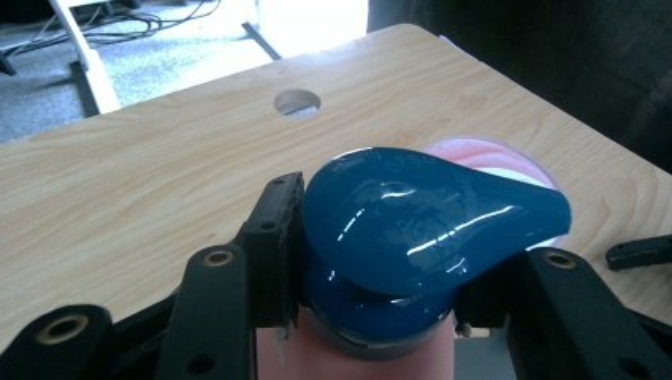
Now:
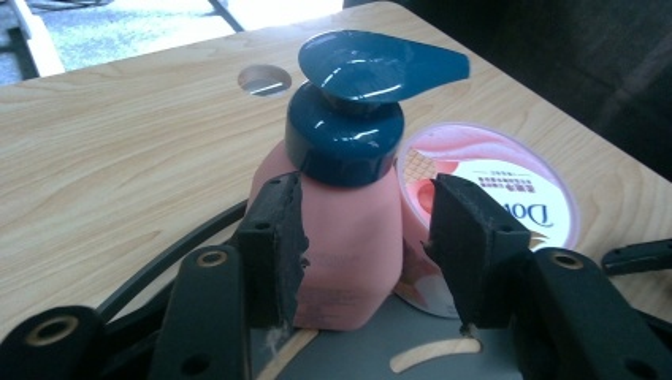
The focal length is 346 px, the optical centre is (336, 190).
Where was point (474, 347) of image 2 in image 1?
[483, 333]
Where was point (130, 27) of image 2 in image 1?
[172, 54]
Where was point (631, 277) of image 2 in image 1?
[639, 271]
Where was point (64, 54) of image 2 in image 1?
[116, 82]
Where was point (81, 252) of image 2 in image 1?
[154, 251]
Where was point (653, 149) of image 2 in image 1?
out of view
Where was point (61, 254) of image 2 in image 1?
[139, 252]
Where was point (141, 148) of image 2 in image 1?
[197, 165]
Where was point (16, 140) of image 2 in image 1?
[100, 162]
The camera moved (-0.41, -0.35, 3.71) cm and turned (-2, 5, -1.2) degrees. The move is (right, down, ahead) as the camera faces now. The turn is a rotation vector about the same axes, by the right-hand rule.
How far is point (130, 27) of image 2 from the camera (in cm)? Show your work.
Match in image 1: (172, 54)
Lens distortion: small
Without the rotation = (172, 54) rotated by (2, -5, 1.2) degrees = (134, 29)
Shift in x = 134 - 130 = 4 px, too small to triangulate
Estimated depth ~ 138.4 cm
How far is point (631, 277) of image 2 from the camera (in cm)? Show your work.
Match in image 1: (639, 271)
Lens distortion: small
Without the rotation = (639, 271) rotated by (2, -5, 1.2) degrees = (586, 259)
Shift in x = 586 - 631 = -45 px
Pixels from centre = 586 - 336 = 250 px
Depth = (focal length * move right - pixels from centre * move ahead) / shift = (346 * (-0.41) - 250 * 3.71) / (-45) = (-141.86 - 927.5) / (-45) = -1069.36 / (-45) = 23.8 cm
